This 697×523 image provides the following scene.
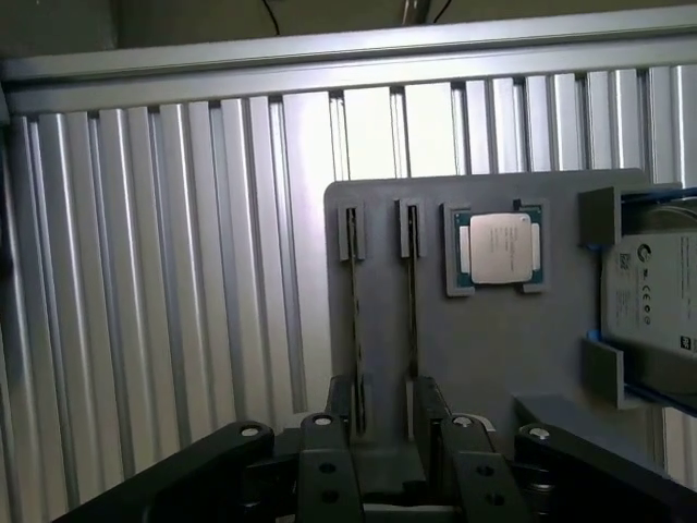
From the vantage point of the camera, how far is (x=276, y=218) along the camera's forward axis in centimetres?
28.1

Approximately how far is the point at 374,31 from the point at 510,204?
0.14 m

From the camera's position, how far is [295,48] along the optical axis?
0.899ft

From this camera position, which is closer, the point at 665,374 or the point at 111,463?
the point at 665,374

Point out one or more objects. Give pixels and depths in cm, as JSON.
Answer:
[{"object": "grey fixture plate", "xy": [479, 360], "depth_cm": 27.5}, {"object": "hard drive", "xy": [653, 294], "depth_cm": 22.1}, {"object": "processor chip", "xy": [501, 248], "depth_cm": 25.9}]

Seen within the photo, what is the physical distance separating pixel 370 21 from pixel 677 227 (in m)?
1.04

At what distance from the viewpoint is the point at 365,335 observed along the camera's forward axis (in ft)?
0.90

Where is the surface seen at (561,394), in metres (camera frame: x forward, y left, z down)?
(0.275, -0.138, 0.083)

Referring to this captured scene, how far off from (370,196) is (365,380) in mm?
118

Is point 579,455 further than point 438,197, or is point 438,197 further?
point 438,197

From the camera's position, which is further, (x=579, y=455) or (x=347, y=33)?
(x=347, y=33)

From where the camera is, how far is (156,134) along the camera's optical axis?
28.2cm

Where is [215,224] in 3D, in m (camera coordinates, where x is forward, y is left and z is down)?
(0.282, 0.087, -0.027)

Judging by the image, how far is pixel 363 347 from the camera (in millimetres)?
276

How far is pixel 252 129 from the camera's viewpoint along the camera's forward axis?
27.9cm

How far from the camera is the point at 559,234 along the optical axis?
272 millimetres

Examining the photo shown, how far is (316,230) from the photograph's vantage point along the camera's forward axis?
0.28m

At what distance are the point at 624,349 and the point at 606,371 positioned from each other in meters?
0.02
